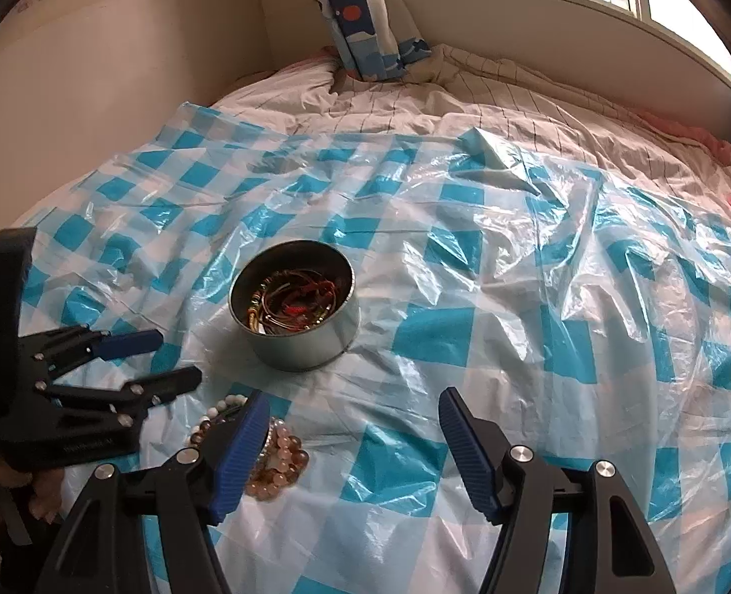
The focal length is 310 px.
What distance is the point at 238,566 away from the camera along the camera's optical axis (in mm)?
111

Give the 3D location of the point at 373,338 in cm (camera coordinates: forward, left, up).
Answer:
(23.5, -0.6, -3.2)

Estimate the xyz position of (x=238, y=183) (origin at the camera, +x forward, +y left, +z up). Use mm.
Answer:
(472, 215, 198)

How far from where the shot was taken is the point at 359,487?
160mm

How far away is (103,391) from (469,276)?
28.9 cm

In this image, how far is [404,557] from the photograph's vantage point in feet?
0.38

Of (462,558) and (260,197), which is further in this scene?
(260,197)

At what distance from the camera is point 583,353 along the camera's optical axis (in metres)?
0.19

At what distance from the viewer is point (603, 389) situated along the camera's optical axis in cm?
16.5

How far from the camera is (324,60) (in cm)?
71.6

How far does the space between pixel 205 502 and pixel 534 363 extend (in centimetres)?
20.1

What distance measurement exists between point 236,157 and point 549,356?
1.873 feet

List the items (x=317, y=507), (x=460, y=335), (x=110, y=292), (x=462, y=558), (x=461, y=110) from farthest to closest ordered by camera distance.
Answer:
(x=461, y=110) → (x=110, y=292) → (x=460, y=335) → (x=317, y=507) → (x=462, y=558)

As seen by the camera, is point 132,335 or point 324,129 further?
point 324,129

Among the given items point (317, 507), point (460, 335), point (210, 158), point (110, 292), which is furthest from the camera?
point (210, 158)

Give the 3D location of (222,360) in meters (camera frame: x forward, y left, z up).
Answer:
(0.235, 0.121, -0.053)

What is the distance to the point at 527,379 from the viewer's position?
179mm

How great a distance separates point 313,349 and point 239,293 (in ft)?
0.26

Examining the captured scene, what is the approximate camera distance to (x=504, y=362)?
7.65 inches

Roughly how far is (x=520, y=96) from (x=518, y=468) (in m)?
0.86

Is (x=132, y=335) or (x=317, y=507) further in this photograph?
(x=132, y=335)

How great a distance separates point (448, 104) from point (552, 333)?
2.072 ft

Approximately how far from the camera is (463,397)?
18.9 cm
